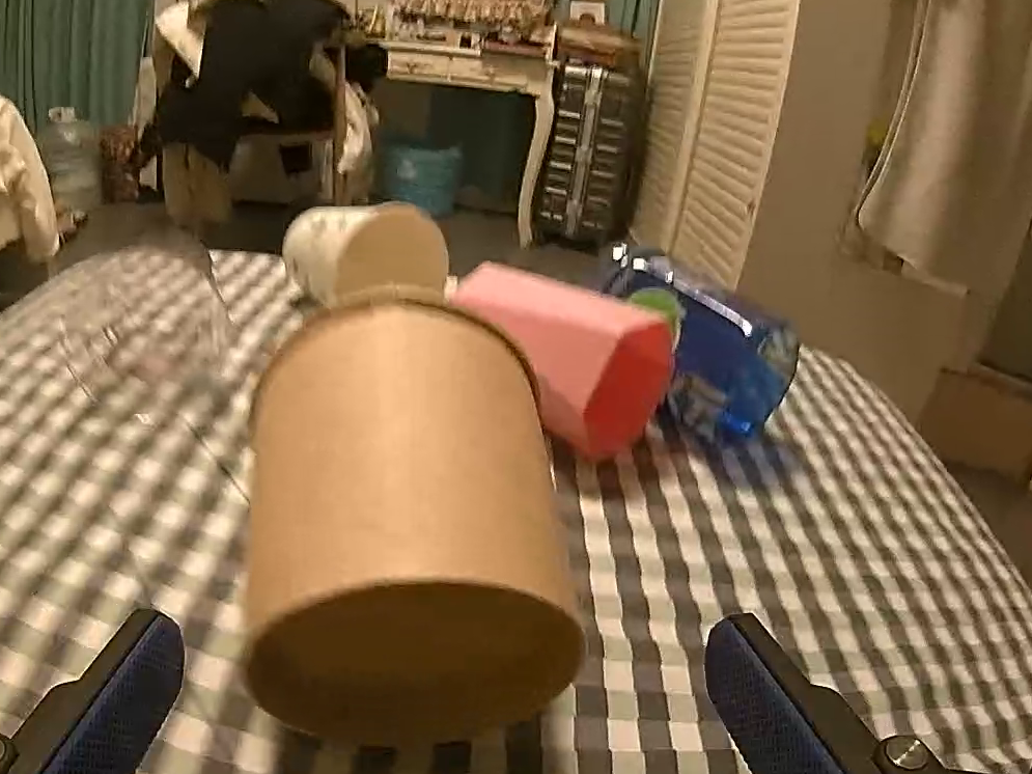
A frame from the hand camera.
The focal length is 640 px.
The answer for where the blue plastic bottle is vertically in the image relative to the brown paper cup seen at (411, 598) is up.
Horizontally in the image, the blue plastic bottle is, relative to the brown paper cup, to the right.
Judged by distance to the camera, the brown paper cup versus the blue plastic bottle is closer.
